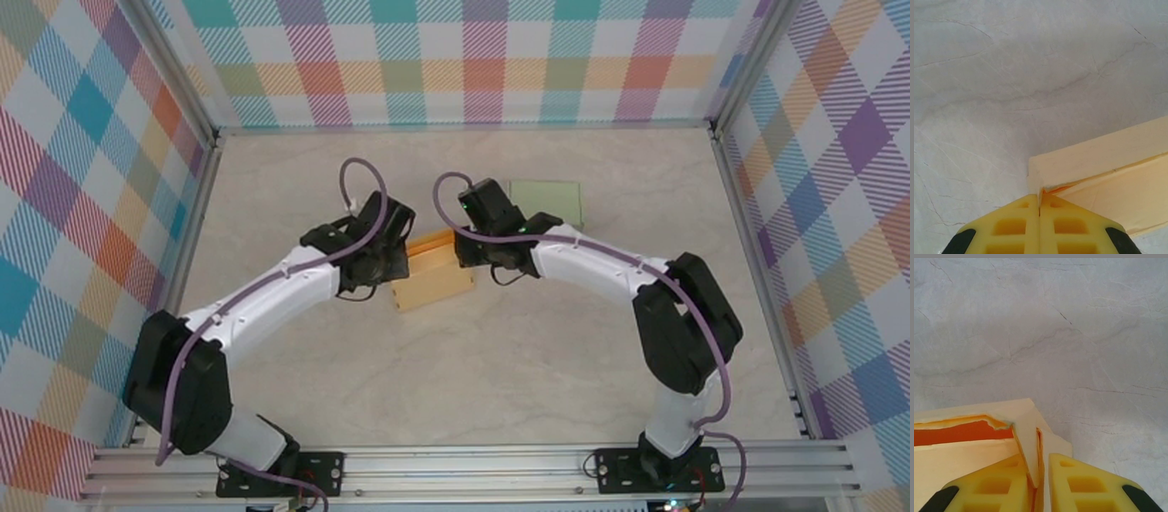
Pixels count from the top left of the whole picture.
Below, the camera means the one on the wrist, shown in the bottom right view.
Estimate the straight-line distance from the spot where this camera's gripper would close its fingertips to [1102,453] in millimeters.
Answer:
103

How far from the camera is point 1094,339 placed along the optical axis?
0.197 m

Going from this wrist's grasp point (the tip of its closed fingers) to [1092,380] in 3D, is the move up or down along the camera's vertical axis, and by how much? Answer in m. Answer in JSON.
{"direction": "up", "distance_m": 0.039}

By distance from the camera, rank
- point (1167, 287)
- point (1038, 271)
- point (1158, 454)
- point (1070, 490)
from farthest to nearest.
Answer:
point (1038, 271)
point (1167, 287)
point (1158, 454)
point (1070, 490)

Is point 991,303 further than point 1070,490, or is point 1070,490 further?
point 991,303

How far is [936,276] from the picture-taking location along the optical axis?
0.837 ft

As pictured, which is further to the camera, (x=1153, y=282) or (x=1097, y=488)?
(x=1153, y=282)

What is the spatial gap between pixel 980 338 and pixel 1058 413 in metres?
0.117

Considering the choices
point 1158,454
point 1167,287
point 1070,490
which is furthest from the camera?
point 1167,287

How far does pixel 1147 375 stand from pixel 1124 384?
0.020 metres

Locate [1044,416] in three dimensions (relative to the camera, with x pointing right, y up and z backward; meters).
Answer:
(0.003, -0.029, -0.195)

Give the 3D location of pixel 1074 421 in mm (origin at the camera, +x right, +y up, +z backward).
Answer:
(30, -33, -188)

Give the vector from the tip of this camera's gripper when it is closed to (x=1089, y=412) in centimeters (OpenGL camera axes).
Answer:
(4.4, 1.1, -9.4)

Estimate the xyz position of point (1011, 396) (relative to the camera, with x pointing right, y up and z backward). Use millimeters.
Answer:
(-29, -11, -206)

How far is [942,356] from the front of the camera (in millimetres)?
233

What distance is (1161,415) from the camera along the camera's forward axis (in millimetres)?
173

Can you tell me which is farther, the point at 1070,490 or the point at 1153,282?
the point at 1153,282

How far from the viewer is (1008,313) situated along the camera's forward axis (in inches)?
8.77

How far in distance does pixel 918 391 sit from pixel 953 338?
0.237 feet

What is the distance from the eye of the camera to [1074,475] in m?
0.070

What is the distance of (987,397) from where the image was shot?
21.2 centimetres

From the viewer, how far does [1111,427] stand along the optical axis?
18.0cm

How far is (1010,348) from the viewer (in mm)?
215

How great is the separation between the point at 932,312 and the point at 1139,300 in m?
0.230

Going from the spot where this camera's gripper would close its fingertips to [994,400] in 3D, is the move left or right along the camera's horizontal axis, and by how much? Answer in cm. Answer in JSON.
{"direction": "left", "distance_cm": 4.6}

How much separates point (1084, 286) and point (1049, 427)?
0.469 ft
